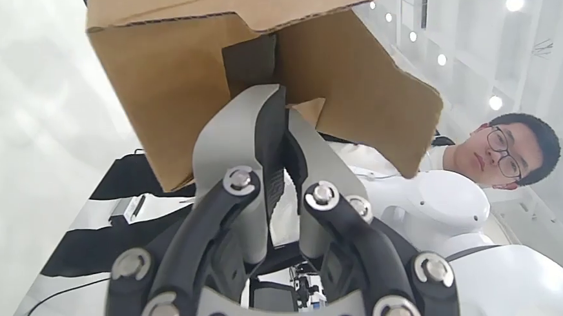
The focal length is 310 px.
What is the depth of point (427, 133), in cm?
9.8
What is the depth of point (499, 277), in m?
0.299
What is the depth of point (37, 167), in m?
0.384
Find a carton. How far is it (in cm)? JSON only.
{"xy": [181, 60], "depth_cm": 11.7}
